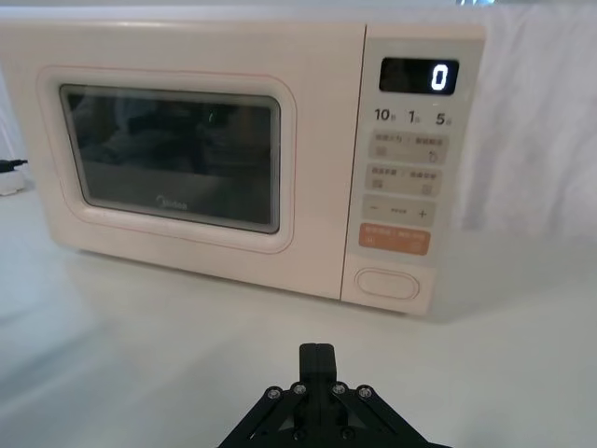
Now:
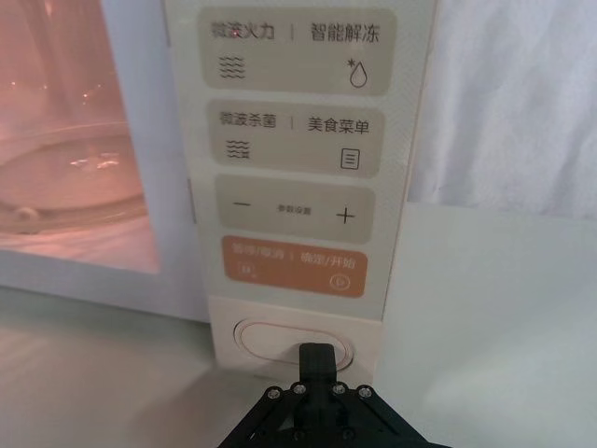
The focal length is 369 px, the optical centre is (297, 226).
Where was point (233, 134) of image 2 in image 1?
[376, 177]
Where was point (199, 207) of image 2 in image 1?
[352, 209]
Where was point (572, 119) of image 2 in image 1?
[557, 172]
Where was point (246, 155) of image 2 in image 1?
[380, 186]
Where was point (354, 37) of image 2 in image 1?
[432, 143]
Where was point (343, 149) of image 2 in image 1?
[424, 185]
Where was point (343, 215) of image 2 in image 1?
[421, 213]
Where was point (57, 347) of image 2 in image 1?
[239, 291]
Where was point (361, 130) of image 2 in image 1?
[432, 177]
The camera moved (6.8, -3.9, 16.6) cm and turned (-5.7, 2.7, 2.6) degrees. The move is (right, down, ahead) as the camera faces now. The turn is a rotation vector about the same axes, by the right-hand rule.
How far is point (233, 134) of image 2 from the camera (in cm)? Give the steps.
Same point in image 1: (376, 177)
Lens distortion: small
Without the rotation = (376, 177) rotated by (5.7, -2.7, -2.6) degrees = (356, 136)
Disparity in x = 356 - 233 = 123 px
Pixels from centre = 356 - 297 = 59 px
Depth = (focal length · move right - pixels from centre · move ahead) / disparity = (369 · 6.8 - 59 · 16.6) / 123 = (2509.2 - 979.4) / 123 = 1529.8 / 123 = 12.4 cm
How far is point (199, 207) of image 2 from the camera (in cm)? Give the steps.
Same point in image 1: (352, 209)
Lens distortion: small
Without the rotation = (352, 209) rotated by (5.7, -2.7, -2.6) degrees = (333, 170)
Disparity in x = 333 - 199 = 134 px
Pixels from centre = 333 - 297 = 36 px
Depth = (focal length · move right - pixels from centre · move ahead) / disparity = (369 · 6.8 - 36 · 16.6) / 134 = (2509.2 - 597.6) / 134 = 1911.6 / 134 = 14.3 cm
